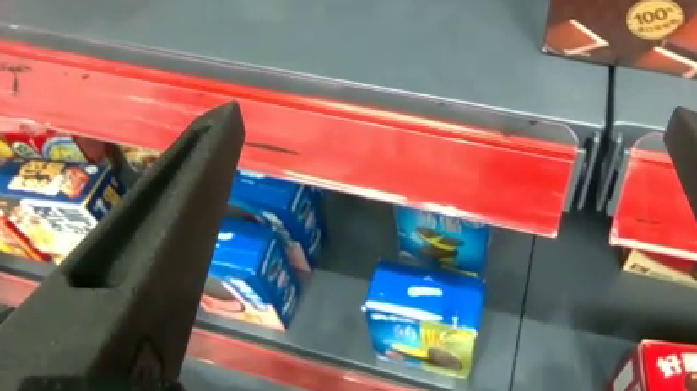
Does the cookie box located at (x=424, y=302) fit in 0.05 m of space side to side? nope
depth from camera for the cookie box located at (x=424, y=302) roughly 47.7 cm
